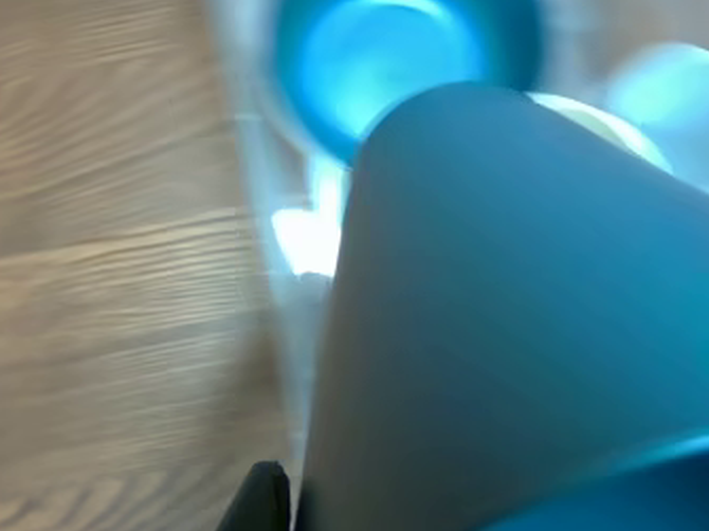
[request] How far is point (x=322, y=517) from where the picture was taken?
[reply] 7.2 centimeters
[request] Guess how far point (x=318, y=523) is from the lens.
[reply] 7.2 centimeters
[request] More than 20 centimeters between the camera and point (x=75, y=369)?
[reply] yes
